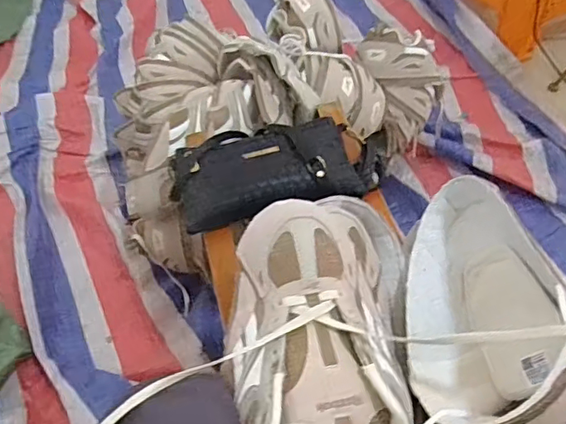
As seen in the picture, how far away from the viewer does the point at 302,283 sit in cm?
43.4

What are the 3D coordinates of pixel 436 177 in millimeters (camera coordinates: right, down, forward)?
(308, -68, 1071)

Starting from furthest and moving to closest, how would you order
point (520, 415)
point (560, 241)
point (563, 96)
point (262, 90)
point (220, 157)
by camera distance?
point (563, 96)
point (560, 241)
point (262, 90)
point (220, 157)
point (520, 415)

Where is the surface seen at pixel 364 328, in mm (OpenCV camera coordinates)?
(65, 94, 427)

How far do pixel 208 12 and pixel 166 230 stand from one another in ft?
2.789

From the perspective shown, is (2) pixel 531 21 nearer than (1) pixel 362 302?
No

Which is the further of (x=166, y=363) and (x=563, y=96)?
(x=563, y=96)

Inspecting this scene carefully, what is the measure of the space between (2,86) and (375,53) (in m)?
0.927

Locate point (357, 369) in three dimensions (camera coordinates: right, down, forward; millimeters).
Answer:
(56, 119, 402)

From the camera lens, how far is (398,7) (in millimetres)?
1395

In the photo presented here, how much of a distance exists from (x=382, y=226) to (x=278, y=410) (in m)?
0.236

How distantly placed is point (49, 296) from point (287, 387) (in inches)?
26.65

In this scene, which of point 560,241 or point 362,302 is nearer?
point 362,302

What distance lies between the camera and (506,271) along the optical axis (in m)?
0.466

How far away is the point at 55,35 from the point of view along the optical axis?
56.03 inches

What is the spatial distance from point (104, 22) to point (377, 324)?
50.00 inches

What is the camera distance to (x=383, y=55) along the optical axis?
0.871 meters

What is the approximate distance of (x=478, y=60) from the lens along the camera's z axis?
4.077 feet

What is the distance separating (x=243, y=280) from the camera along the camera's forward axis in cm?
46.3

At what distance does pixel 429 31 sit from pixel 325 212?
100.6cm

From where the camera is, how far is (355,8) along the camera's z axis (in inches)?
56.07

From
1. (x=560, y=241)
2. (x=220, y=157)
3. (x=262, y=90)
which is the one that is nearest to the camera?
(x=220, y=157)

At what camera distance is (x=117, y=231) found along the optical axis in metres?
0.980
